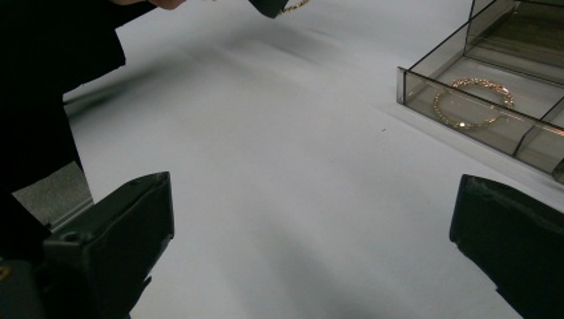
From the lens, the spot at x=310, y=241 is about 16 cm away.
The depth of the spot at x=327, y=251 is 15 cm.
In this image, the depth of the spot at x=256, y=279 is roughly 15 cm.
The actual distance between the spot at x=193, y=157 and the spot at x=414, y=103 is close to 17 cm.
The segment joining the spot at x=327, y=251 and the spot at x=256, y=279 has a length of 4 cm.
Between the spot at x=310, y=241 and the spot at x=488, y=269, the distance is 10 cm.
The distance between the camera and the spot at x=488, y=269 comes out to 7 cm.
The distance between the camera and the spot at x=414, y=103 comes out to 20 cm.
